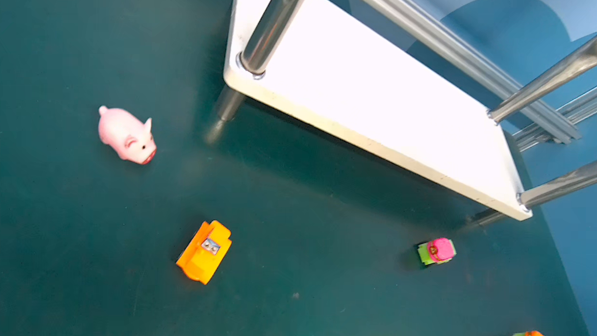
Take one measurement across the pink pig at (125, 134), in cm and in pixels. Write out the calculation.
Real span ≈ 3.2 cm
Opposite edges: (118, 155), (132, 115)
Span in the image = sqrt((132 - 118)^2 + (155 - 115)^2) = 42 px
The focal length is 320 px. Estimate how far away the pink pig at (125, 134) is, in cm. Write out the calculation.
Depth = focal length * real span / span in the image = 320 * 3.2 / 42 = 24.4 cm
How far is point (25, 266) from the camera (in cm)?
20.9
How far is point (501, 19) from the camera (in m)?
0.556
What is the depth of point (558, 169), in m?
0.711
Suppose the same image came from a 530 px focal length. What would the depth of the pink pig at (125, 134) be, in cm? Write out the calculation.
Depth = focal length * real span / span in the image = 530 * 3.2 / 42 = 40.4 cm
